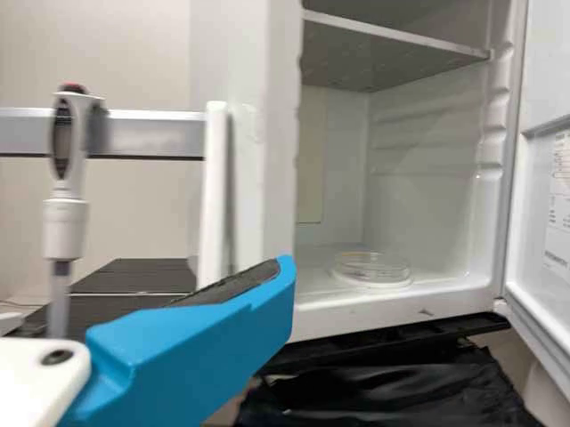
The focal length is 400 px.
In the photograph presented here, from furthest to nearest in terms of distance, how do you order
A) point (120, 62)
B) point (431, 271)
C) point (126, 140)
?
point (120, 62) → point (431, 271) → point (126, 140)

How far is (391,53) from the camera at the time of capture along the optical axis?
18.28 inches

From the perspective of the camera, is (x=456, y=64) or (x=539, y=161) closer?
(x=539, y=161)

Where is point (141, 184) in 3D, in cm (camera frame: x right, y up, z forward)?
(-34.1, 6.7, 95.6)

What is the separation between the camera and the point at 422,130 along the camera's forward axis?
55.6 cm

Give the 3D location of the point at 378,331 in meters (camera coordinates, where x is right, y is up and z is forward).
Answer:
(0.096, -0.121, 0.411)

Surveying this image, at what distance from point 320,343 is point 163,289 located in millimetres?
393

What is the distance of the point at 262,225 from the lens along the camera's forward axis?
0.34 metres

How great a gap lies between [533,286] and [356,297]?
17.2 centimetres

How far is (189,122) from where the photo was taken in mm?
420

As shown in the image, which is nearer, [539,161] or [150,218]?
[539,161]

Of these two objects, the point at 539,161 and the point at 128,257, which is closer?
the point at 539,161

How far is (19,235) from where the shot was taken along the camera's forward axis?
3.073ft

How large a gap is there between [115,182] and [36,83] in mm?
261

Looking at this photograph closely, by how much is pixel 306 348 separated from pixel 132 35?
2.560 ft

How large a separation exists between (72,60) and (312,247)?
66.2 centimetres

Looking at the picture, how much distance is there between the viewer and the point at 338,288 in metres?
0.42

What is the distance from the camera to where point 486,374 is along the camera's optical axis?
0.40 m

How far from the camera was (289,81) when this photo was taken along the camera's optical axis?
1.129 feet

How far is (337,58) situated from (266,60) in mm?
185

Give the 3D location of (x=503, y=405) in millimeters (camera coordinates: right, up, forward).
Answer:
(200, -176, 367)

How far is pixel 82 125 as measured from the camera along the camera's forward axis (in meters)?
0.38

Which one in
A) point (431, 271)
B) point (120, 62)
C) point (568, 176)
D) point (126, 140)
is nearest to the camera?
point (568, 176)
